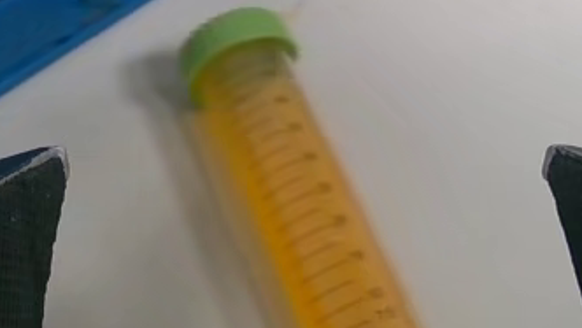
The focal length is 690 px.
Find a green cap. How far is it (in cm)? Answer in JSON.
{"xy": [249, 25], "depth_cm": 19.9}
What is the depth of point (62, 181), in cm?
9.9
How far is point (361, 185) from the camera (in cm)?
19.5
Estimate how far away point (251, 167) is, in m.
0.182
